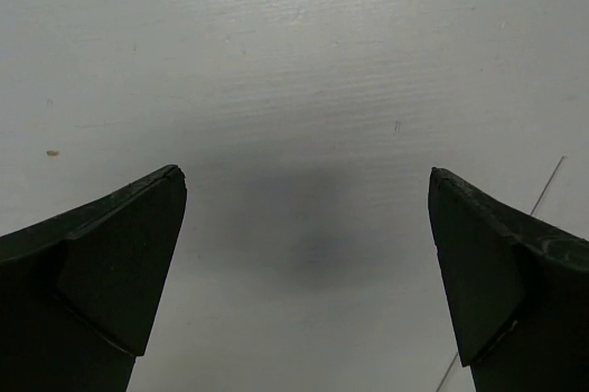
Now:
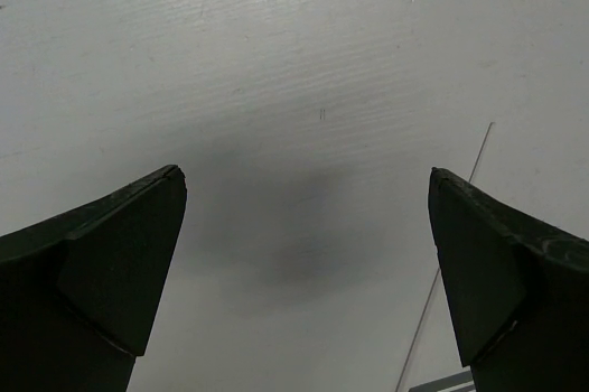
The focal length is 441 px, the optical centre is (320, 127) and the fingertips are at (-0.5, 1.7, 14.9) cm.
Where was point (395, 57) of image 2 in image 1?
[477, 80]
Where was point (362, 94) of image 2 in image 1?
[438, 112]
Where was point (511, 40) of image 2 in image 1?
out of view
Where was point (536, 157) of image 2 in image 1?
out of view
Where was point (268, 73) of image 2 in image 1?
[351, 79]
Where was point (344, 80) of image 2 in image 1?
[423, 95]
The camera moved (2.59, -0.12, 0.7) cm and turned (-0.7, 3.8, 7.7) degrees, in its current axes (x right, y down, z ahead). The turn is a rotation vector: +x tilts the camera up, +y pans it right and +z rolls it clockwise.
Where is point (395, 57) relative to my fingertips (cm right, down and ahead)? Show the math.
In image 1: (477, 80)
Lens distortion: small
Corrected for the turn = (477, 80) rotated by (0.7, -3.8, -7.7) degrees = (437, 57)
Disparity in x = 437 - 395 = 42 px
Pixels from centre = 437 - 320 = 117 px
Depth = (focal length * move right - pixels from centre * move ahead) / disparity = (441 * 2.59 - 117 * 0.7) / 42 = (1142.19 - 81.9) / 42 = 1060.29 / 42 = 25.2 cm
Right of the camera = (x - centre x) * depth / focal length = (395 - 320) * 25.2 / 441 = 4.3 cm
Down from the camera = (y - centre y) * depth / focal length = (57 - 127) * 25.2 / 441 = -4.0 cm
Offset = (right, down, depth) - fingertips = (4.3, -4.0, 25.2) - (-0.5, 1.7, 14.9) = (4.8, -5.7, 10.3) cm
If I closed now, would that point be between the fingertips? no
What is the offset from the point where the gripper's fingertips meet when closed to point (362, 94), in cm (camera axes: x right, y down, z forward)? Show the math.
In image 1: (438, 112)
Lens distortion: small
Corrected for the turn = (438, 112) rotated by (0.7, -3.8, -7.7) degrees = (404, 93)
Disparity in x = 404 - 362 = 42 px
Pixels from centre = 404 - 320 = 84 px
Depth = (focal length * move right - pixels from centre * move ahead) / disparity = (441 * 2.59 - 84 * 0.7) / 42 = (1142.19 - 58.8) / 42 = 1083.39 / 42 = 25.8 cm
Right of the camera = (x - centre x) * depth / focal length = (362 - 320) * 25.8 / 441 = 2.5 cm
Down from the camera = (y - centre y) * depth / focal length = (94 - 127) * 25.8 / 441 = -1.9 cm
Offset = (right, down, depth) - fingertips = (2.5, -1.9, 25.8) - (-0.5, 1.7, 14.9) = (3.0, -3.6, 10.9) cm
If I closed now, would that point be between the fingertips? no
